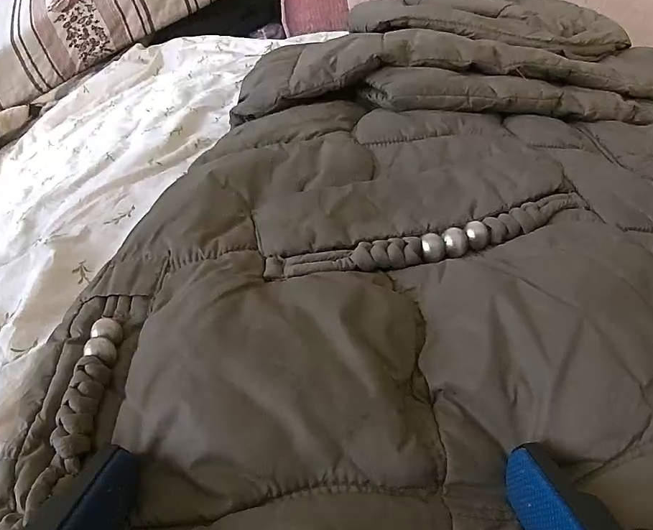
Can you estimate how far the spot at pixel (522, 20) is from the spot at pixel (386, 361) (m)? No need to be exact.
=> approx 0.37 m
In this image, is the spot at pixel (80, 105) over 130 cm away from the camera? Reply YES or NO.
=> NO
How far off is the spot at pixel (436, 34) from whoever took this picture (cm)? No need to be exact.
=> It's 30 cm away.
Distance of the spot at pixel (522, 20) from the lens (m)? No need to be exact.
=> Around 0.34 m.
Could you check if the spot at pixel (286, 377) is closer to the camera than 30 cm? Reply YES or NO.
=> YES
